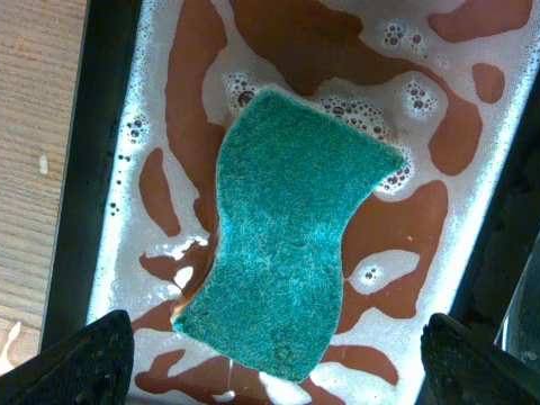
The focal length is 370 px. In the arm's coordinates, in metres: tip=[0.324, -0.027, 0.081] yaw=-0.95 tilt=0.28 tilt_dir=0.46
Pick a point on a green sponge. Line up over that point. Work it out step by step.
Green sponge: pixel (293, 235)
Where the gripper would land: (270, 255)
Error right in the image ~ 0.010 m
Error up in the image ~ 0.009 m
Image right, in the arm's axes = (cos(yaw), sin(yaw)) = (cos(-0.95), sin(-0.95)) = (0.582, -0.813)
Image up, in the arm's axes = (-sin(yaw), cos(yaw)) = (0.813, 0.582)
Move = error right * image right + error up * image up = 0.010 * (0.582, -0.813) + 0.009 * (0.813, 0.582) = (0.013, -0.003) m
Target = tip + move = (0.324, -0.027) + (0.013, -0.003) = (0.337, -0.030) m
Distance to move = sqrt(0.013**2 + (-0.003)**2) = 0.013 m
Lined up before moving (within 0.02 m)? 0.013 < 0.02, so yes
